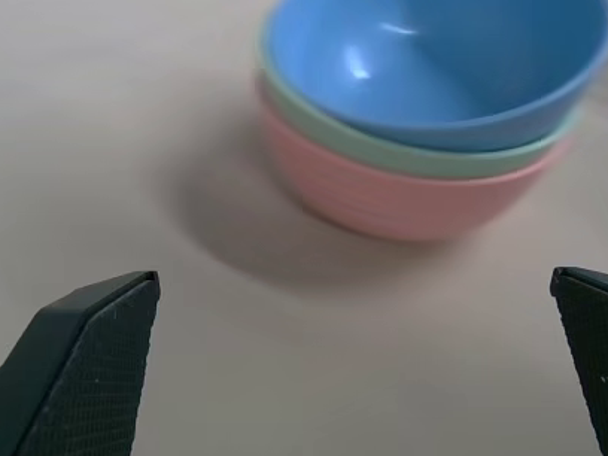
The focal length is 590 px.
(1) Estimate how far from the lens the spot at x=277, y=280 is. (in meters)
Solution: Roughly 0.239 m.
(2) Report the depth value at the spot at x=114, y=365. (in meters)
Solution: Roughly 0.079 m.
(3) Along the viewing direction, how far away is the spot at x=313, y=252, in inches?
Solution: Roughly 9.9 in.
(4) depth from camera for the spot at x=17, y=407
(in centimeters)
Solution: Roughly 6.0 cm.
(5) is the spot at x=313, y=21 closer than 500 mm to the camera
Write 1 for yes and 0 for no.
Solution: 1
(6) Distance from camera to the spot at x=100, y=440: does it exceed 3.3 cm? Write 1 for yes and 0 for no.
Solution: 1
